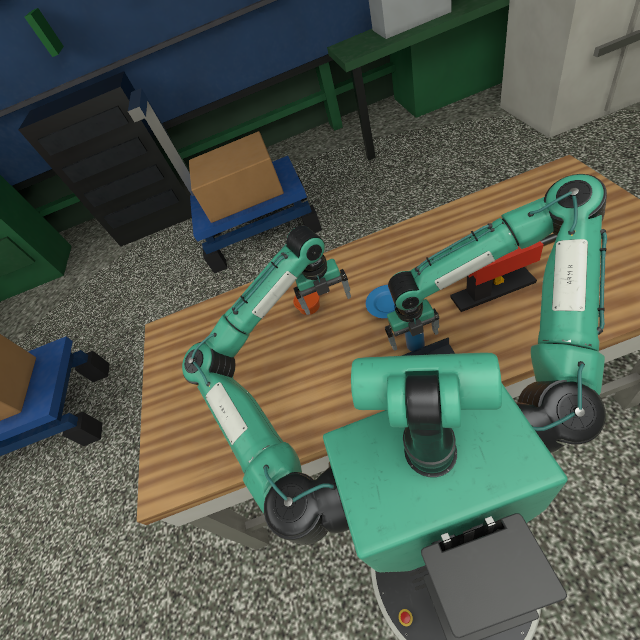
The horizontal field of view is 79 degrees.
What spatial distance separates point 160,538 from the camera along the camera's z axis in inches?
78.72

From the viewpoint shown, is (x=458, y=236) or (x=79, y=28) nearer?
(x=458, y=236)

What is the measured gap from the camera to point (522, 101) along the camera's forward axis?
3.270 m

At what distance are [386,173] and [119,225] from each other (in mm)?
2516

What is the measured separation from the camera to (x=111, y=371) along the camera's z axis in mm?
2831

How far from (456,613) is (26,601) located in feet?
8.167

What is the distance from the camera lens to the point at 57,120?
2.975m

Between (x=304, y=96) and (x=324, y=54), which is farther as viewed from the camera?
(x=304, y=96)

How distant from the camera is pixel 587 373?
2.143 ft

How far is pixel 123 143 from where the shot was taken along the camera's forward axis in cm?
317.6

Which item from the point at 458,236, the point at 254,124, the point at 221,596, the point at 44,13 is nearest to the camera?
the point at 458,236

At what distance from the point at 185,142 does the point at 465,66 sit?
2.853 m

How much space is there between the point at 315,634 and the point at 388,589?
1.506 feet

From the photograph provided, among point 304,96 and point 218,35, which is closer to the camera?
point 218,35

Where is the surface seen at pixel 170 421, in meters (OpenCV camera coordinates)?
(-0.531, 0.361, 1.382)

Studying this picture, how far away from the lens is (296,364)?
4.553 feet

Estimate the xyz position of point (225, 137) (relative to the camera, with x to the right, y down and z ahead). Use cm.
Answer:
(-95.5, -184.4, 392.7)

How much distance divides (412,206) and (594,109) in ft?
5.302

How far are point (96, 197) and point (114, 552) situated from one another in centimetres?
282.8

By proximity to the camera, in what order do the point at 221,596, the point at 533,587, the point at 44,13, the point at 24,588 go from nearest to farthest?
the point at 533,587 → the point at 221,596 → the point at 24,588 → the point at 44,13

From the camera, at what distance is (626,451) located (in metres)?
1.695

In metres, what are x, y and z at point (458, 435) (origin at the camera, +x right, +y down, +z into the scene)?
(0.221, 0.184, 0.620)

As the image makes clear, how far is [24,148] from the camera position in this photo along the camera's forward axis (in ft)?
11.439
